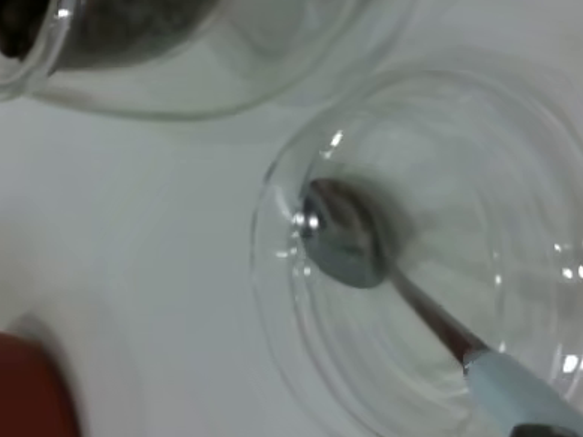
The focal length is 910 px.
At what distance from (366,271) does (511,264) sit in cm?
3.8

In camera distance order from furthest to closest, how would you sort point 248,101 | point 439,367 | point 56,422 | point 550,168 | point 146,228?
1. point 56,422
2. point 146,228
3. point 248,101
4. point 439,367
5. point 550,168

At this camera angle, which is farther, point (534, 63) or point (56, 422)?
point (56, 422)

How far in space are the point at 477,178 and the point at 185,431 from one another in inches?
5.75

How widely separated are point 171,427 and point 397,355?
11.2cm

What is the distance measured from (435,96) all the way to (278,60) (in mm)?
55

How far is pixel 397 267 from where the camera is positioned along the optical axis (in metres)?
0.216

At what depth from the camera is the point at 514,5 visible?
0.185 metres

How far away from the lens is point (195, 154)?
0.275 metres

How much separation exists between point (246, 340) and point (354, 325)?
46mm

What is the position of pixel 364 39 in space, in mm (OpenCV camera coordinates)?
(17, -42, 218)

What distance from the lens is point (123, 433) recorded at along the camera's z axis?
326 mm

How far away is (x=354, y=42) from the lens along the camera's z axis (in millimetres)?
220

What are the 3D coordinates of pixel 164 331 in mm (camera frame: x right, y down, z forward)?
(-42, 37, 298)

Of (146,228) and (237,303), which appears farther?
(146,228)

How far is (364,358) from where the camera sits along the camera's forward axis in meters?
0.227

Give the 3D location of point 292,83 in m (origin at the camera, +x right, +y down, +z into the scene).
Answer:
(0.000, -0.035, 0.238)

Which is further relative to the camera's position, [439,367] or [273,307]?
[273,307]

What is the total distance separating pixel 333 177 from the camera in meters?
0.230

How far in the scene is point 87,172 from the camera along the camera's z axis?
1.074ft

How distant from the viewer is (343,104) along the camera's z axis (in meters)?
0.225

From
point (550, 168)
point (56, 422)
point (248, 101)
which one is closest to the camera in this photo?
point (550, 168)
